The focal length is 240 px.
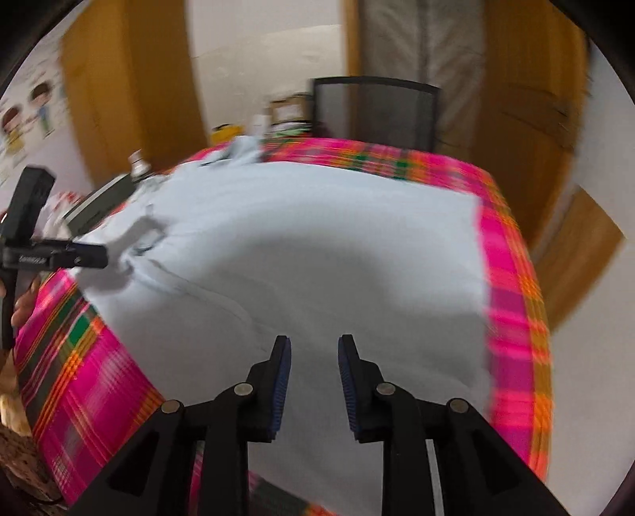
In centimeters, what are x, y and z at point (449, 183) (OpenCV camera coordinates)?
(22.2, -15.7, 33.7)

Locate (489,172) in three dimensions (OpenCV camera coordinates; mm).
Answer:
(938, -569, 972)

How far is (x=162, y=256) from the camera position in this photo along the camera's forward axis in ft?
0.798

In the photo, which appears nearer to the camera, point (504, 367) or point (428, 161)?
point (504, 367)

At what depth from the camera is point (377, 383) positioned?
8.1 cm

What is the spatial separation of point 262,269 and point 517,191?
1.046 metres

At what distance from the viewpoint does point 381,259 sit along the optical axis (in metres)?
0.219

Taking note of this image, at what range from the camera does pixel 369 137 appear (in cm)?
68.7

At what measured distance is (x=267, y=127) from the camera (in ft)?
3.723

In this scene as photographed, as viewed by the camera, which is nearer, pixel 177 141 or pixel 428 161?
pixel 428 161

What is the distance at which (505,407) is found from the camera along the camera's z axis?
0.382ft

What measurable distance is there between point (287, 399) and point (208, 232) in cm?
21.1

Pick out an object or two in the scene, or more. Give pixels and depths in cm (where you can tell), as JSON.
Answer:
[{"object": "shirt", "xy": [318, 237], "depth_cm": 24.3}, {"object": "dark box", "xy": [99, 202]}]

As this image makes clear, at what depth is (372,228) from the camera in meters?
0.251

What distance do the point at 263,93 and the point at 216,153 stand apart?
1055 millimetres

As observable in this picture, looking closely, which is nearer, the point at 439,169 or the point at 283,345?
the point at 283,345

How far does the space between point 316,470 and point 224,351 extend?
0.104 m

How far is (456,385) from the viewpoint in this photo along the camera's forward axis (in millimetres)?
135
